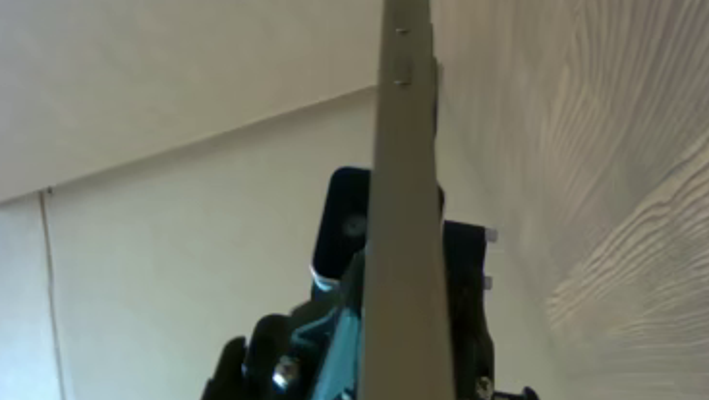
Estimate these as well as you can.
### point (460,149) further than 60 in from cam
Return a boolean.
false

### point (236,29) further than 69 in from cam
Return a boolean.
false

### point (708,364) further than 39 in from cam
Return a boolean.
false

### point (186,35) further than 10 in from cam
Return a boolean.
true

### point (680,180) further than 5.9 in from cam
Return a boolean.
true

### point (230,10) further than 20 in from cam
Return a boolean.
true

